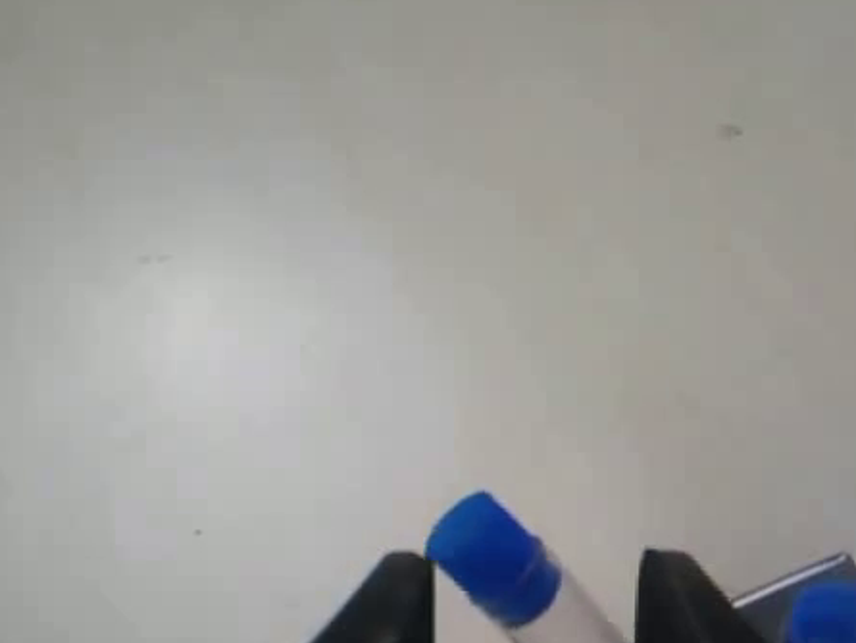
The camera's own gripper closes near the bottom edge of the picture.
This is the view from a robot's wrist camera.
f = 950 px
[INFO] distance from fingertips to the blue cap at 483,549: 1.7 centimeters.
